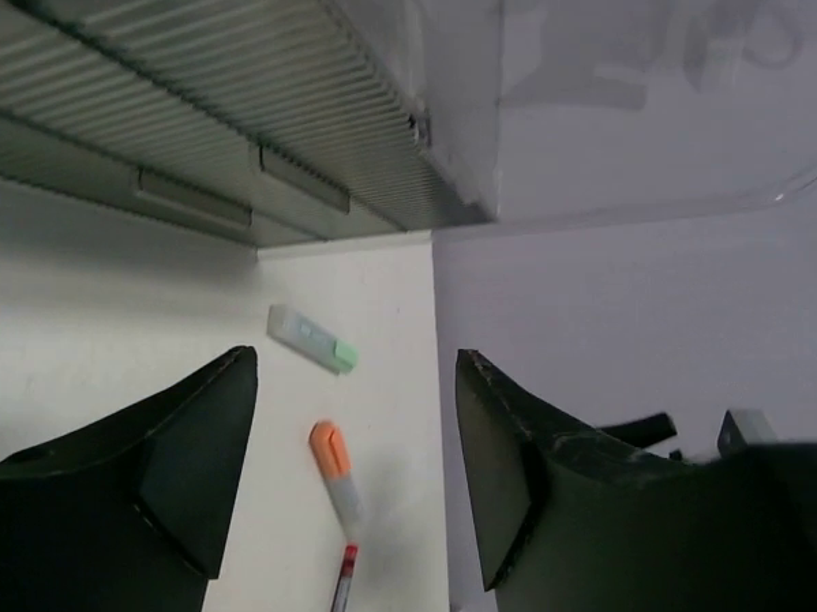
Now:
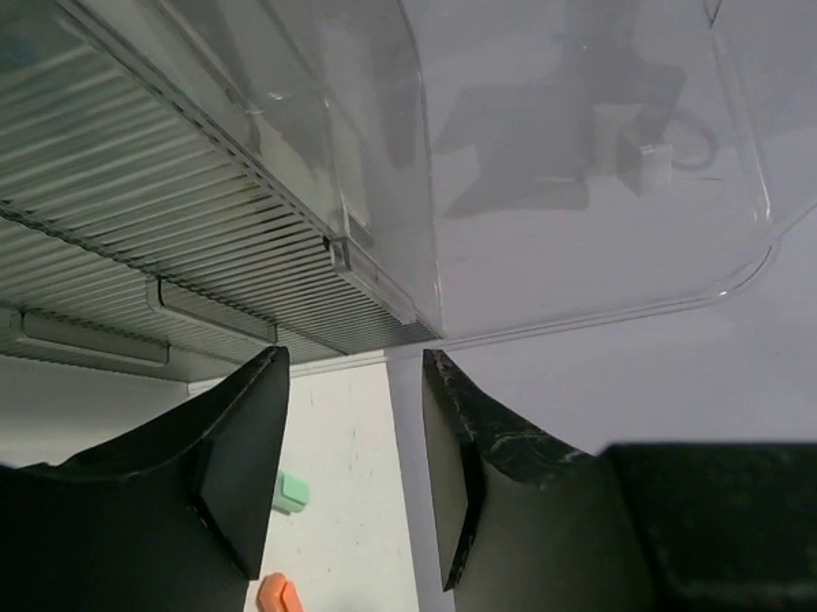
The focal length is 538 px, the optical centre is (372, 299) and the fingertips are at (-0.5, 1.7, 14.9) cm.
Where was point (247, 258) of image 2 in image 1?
[338, 131]
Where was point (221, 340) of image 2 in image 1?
[299, 208]
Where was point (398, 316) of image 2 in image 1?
[462, 197]
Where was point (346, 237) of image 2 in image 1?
[429, 117]
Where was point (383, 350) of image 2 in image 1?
[433, 232]
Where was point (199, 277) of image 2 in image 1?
[293, 147]
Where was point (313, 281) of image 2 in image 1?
[393, 157]
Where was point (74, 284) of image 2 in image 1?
[186, 145]
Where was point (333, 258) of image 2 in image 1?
[417, 136]
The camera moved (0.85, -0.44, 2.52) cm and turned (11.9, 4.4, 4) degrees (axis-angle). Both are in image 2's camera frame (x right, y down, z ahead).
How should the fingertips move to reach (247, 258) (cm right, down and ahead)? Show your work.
In image 1: (338, 131)
Lens distortion: small
With the camera's turn undone = (338, 131) rotated by (-11.9, -4.4, -4) degrees = (291, 251)
Disparity in x = 291 - 247 = 44 px
Pixels from centre = 291 - 372 = -81 px
Depth = (focal length * move right - pixels from centre * move ahead) / disparity = (538 * 0.85 - (-81) * 2.52) / 44 = (457.3 - (-204.12)) / 44 = 661.42 / 44 = 15.0 cm
Right of the camera = (x - centre x) * depth / focal length = (247 - 372) * 15.0 / 538 = -3.5 cm
Down from the camera = (y - centre y) * depth / focal length = (258 - 299) * 15.0 / 538 = -1.1 cm
From the fingertips = (right, down, depth) - fingertips = (-3.5, -1.1, 15.0) - (-0.5, 1.7, 14.9) = (-3.0, -2.8, 0.1) cm
Would the fingertips close on that exact spot? no
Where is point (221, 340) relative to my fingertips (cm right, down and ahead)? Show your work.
In image 1: (299, 208)
Lens distortion: small
With the camera's turn undone = (299, 208) rotated by (-11.9, -4.4, -4) degrees = (255, 327)
Disparity in x = 255 - 221 = 34 px
Pixels from centre = 255 - 372 = -117 px
Depth = (focal length * move right - pixels from centre * move ahead) / disparity = (538 * 0.85 - (-117) * 2.52) / 34 = (457.3 - (-294.84)) / 34 = 752.14 / 34 = 22.1 cm
Right of the camera = (x - centre x) * depth / focal length = (221 - 372) * 22.1 / 538 = -6.2 cm
Down from the camera = (y - centre y) * depth / focal length = (340 - 299) * 22.1 / 538 = 1.7 cm
From the fingertips = (right, down, depth) - fingertips = (-6.2, 1.7, 22.1) - (-0.5, 1.7, 14.9) = (-5.7, 0.0, 7.2) cm
Would the fingertips close on that exact spot? no
